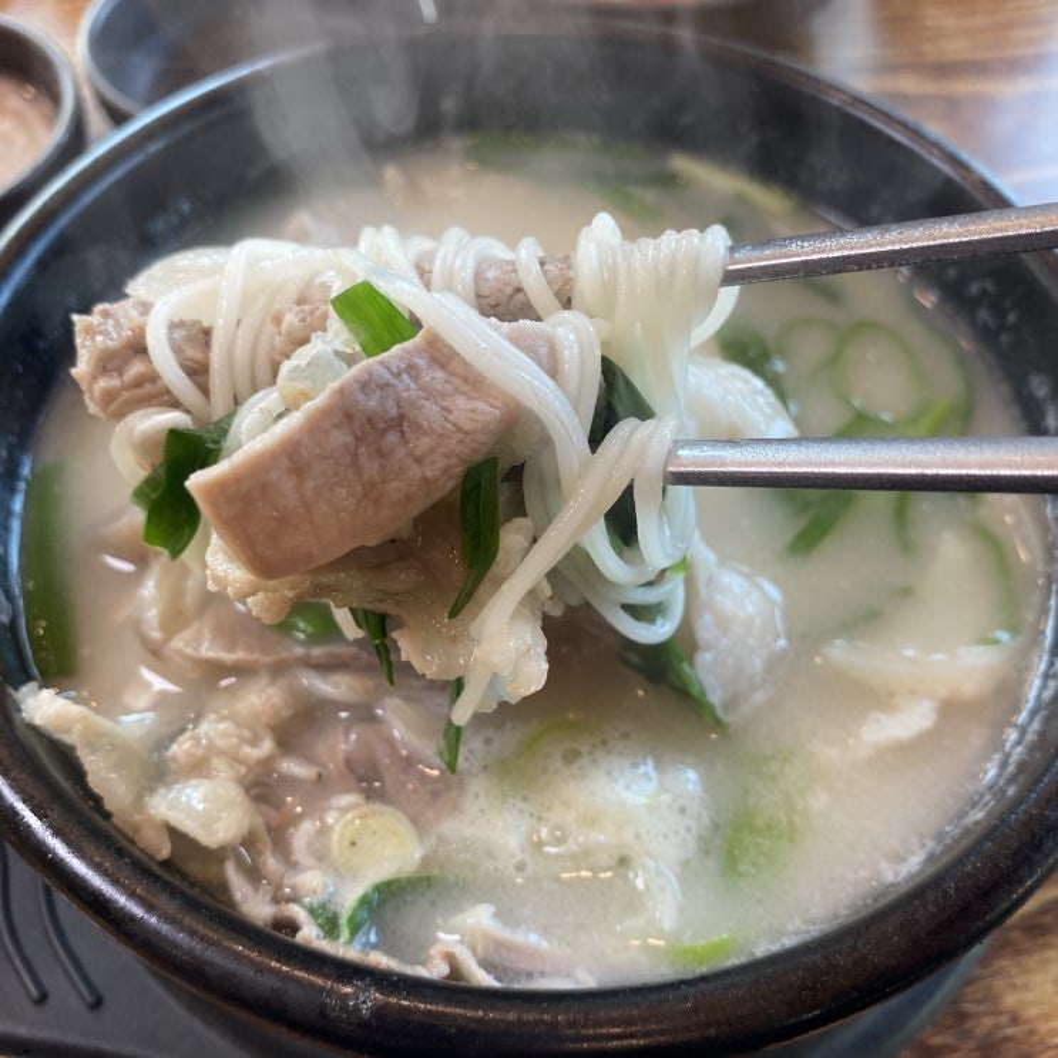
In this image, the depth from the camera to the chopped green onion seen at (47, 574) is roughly 26 centimeters.
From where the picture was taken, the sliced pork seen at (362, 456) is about 19 centimeters away.
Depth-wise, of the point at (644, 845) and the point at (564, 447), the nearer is the point at (564, 447).
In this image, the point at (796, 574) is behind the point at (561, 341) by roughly 6 centimeters.
